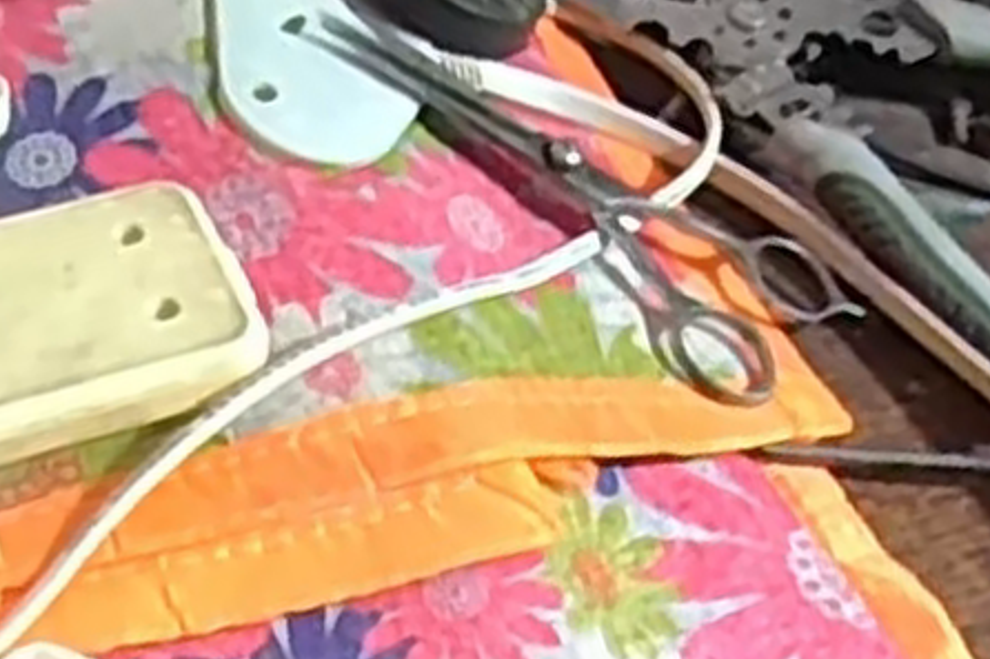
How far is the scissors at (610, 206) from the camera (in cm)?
39.4
